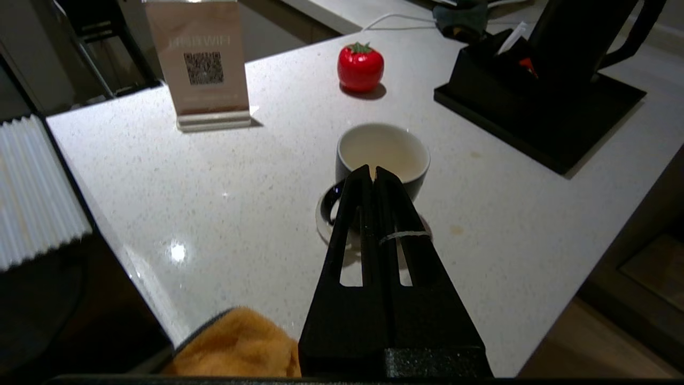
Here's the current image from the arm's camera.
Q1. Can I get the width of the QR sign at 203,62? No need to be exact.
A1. That'd be about 4 centimeters.

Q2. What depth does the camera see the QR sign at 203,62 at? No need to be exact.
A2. Roughly 45 centimeters from the viewpoint.

